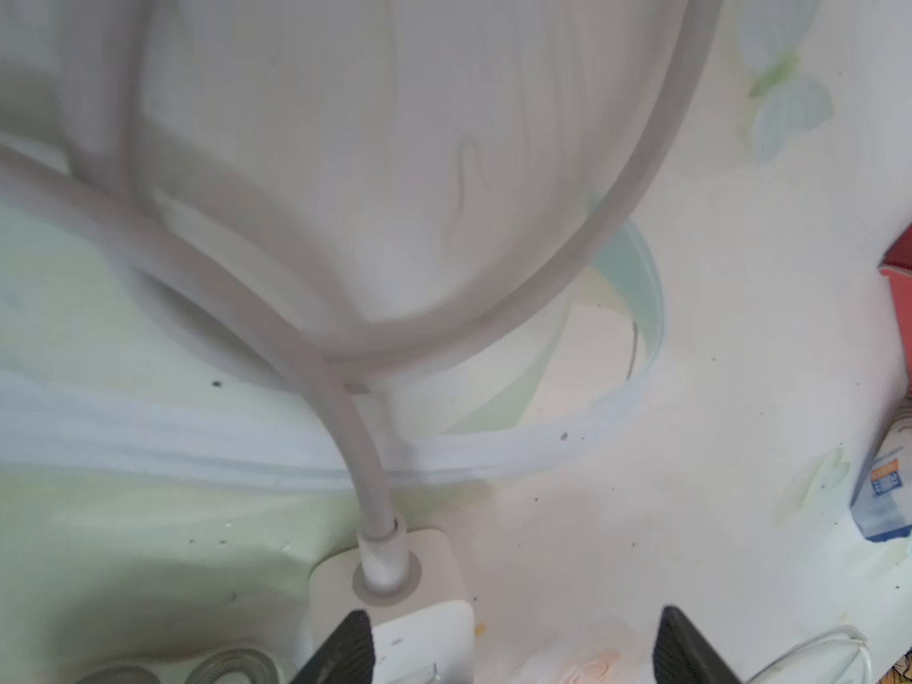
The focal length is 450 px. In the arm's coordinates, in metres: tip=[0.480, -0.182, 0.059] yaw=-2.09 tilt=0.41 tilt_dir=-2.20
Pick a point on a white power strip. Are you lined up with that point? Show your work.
White power strip: at (424, 622)
Spot straight below the gripper: (456, 490)
Gap right in the picture ~ -0.017 m
Gap up in the picture ~ -0.014 m
Picture right, in the arm's axes = (cos(yaw), sin(yaw)) = (cos(-2.09), sin(-2.09)) = (-0.496, -0.868)
Picture up, in the arm's axes = (-sin(yaw), cos(yaw)) = (0.868, -0.496)
Move = gap right * picture right + gap up * picture up = -0.017 * (-0.496, -0.868) + (-0.014) * (0.868, -0.496) = (-0.004, 0.022) m
New position = tip + move = (0.480, -0.182) + (-0.004, 0.022) = (0.476, -0.160) m
Length of the move = sqrt((-0.004)**2 + 0.022**2) = 0.022 m
Lined up (within 0.02 m)? 0.022 >= 0.02, so no
